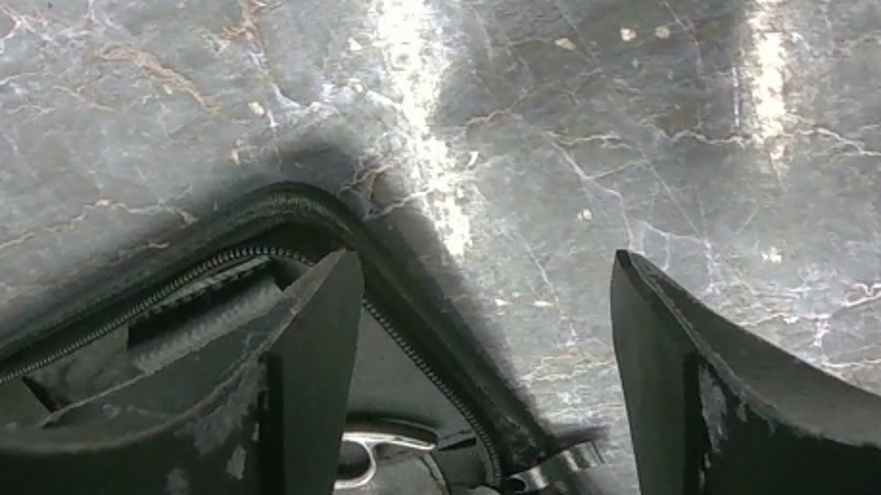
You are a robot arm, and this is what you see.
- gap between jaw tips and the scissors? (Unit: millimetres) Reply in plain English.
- That's about 84 mm.
